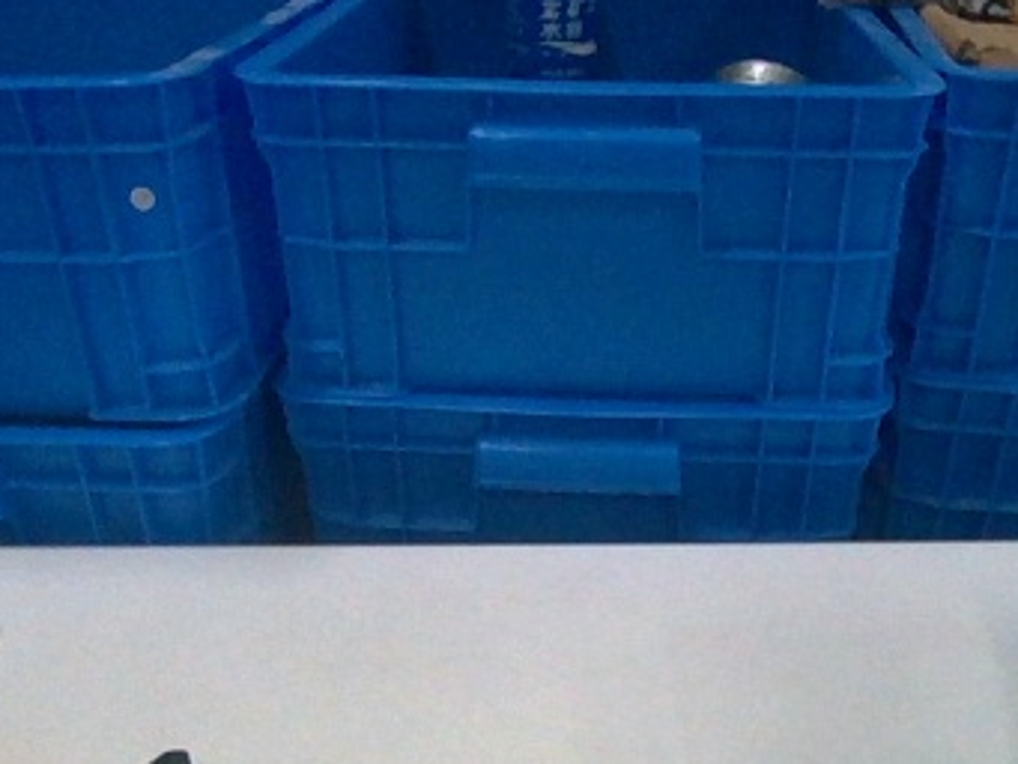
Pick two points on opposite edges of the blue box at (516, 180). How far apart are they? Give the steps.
True size ≈ 28.7 cm
Edge pixels: (275, 179), (902, 184)
Size in the image = √((902 - 275)² + (184 - 179)²) = 627 px
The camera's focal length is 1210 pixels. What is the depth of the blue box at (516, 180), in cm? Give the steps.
Distance = focal length × true size / size in the image = 1210 × 28.7 / 627 = 55.4 cm
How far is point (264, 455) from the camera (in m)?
0.624
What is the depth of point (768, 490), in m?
0.631
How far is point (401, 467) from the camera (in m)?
0.627
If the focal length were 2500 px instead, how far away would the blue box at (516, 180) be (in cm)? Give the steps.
Distance = focal length × true size / size in the image = 2500 × 28.7 / 627 = 114.4 cm
